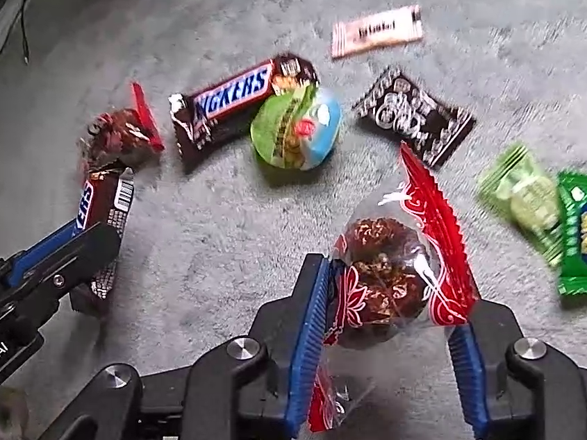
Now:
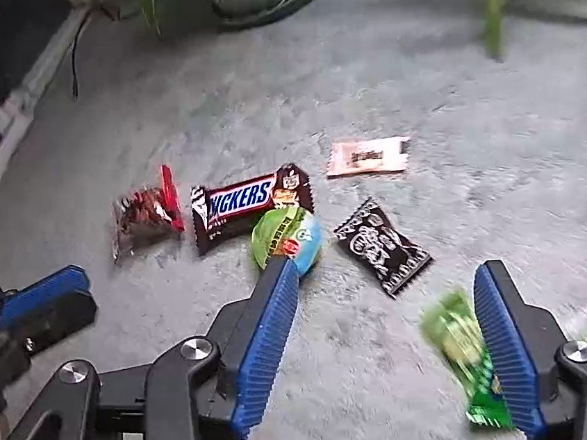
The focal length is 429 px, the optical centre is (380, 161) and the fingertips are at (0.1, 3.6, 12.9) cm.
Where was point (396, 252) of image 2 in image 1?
[433, 116]
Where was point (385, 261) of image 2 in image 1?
[421, 127]
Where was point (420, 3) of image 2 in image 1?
out of view
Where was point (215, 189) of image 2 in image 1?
[199, 91]
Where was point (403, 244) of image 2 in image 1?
[439, 106]
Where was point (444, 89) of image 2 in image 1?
out of view
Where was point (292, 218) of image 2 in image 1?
[301, 99]
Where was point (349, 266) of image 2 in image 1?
[376, 144]
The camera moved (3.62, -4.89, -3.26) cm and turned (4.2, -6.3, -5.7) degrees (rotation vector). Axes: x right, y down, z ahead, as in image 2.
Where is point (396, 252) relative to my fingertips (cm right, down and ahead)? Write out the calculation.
Match in image 1: (433, 116)
Lens distortion: small
With the camera's turn undone = (433, 116) rotated by (-4.2, 6.3, 5.7) degrees = (484, 155)
Disparity in y = 155 - 252 = -97 px
Pixels from centre = 155 - 161 = -6 px
Depth = (focal length × move down - pixels from centre × move ahead) / disparity = (429 × (-4.89) - (-6) × (-3.26)) / (-97) = (-2097.81 - 19.56) / (-97) = -2117.37 / (-97) = 21.8 cm
Right of the camera = (x - centre x) × depth / focal length = (396 - 380) × 21.8 / 429 = 0.8 cm
Down from the camera = (y - centre y) × depth / focal length = (252 - 161) × 21.8 / 429 = 4.6 cm
Offset = (right, down, depth) - fingertips = (0.8, 4.6, 21.8) - (0.1, 3.6, 12.9) = (0.7, 1.0, 8.9) cm
Between the fingers? no
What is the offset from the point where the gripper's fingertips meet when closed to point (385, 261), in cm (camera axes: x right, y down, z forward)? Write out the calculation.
Match in image 1: (421, 127)
Lens distortion: small
With the camera's turn undone = (421, 127) rotated by (-4.2, 6.3, 5.7) degrees = (471, 165)
Disparity in y = 165 - 261 = -96 px
Pixels from centre = 165 - 161 = 4 px
Depth = (focal length × move down - pixels from centre × move ahead) / disparity = (429 × (-4.89) - 4 × (-3.26)) / (-96) = (-2097.81 - (-13.04)) / (-96) = -2084.77 / (-96) = 21.7 cm
Right of the camera = (x - centre x) × depth / focal length = (385 - 380) × 21.7 / 429 = 0.3 cm
Down from the camera = (y - centre y) × depth / focal length = (261 - 161) × 21.7 / 429 = 5.1 cm
Offset = (right, down, depth) - fingertips = (0.3, 5.1, 21.7) - (0.1, 3.6, 12.9) = (0.2, 1.5, 8.8) cm
Between the fingers? no
